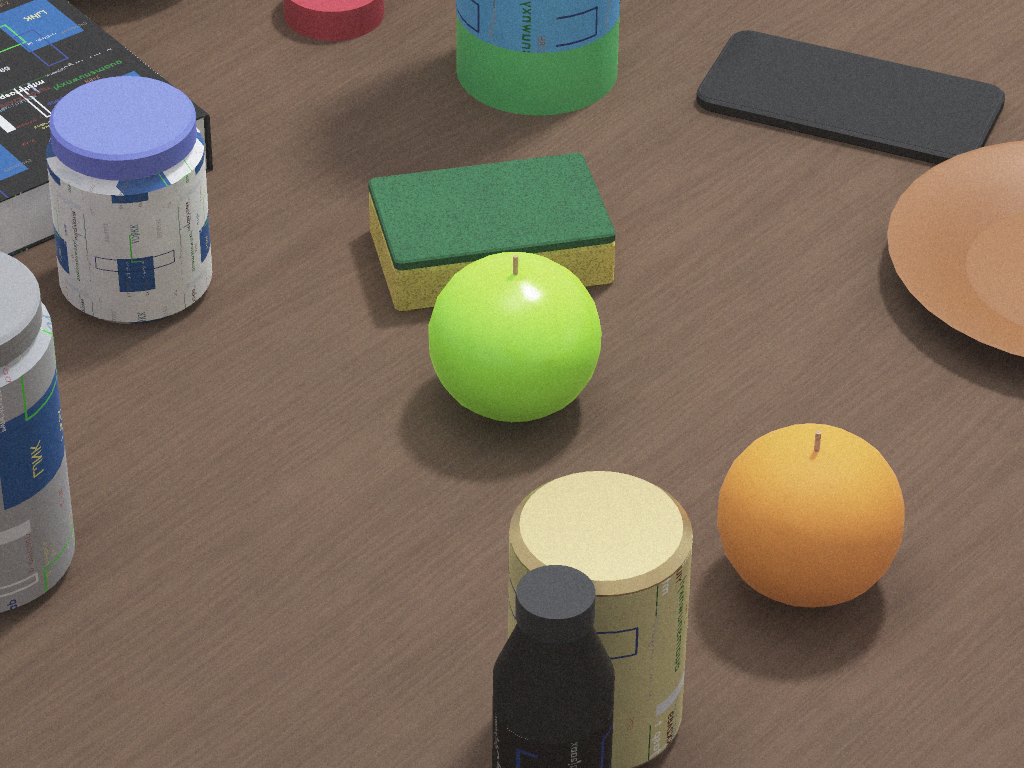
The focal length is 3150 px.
Question: Checking: how far is the sponge at [488, 221] from my camera right now? In m, please. Round it.
Answer: 1.6 metres

Question: checking depth order, the phone at [850, 97] or the bottle at [553, 678] nearer the camera?
Answer: the bottle

Question: how much further back is the point at [330, 22] compared to the point at [505, 596]
In m, please. Round it.
Answer: 0.3 metres

